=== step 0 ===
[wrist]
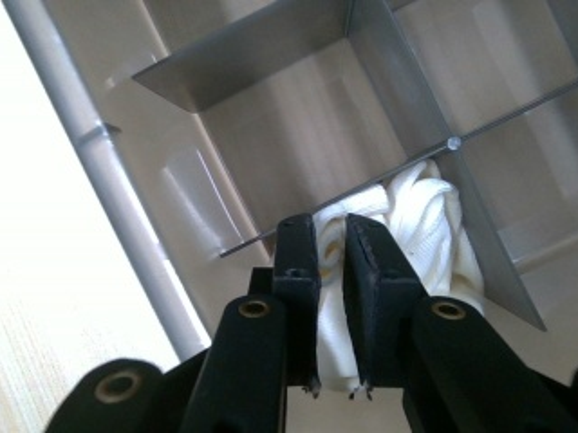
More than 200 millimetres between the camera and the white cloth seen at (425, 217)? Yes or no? No.
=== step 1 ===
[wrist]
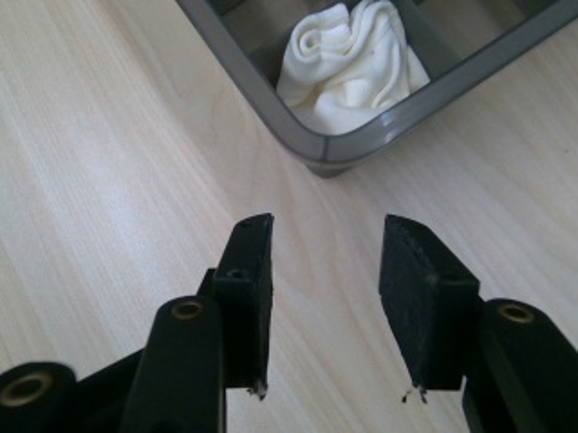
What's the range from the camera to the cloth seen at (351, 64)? ~165 millimetres.
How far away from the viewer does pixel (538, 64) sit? ~204 millimetres.
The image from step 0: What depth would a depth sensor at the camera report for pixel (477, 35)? ~154 millimetres.
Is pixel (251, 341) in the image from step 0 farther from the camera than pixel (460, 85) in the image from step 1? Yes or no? No.
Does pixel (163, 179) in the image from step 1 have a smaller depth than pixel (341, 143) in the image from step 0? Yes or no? No.
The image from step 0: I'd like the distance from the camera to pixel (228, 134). ~163 millimetres.
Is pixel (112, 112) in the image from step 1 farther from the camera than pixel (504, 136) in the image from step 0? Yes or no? Yes.
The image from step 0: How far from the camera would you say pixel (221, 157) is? ~164 millimetres.
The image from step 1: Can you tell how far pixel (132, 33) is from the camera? ~221 millimetres.
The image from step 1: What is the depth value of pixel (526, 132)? ~201 millimetres.
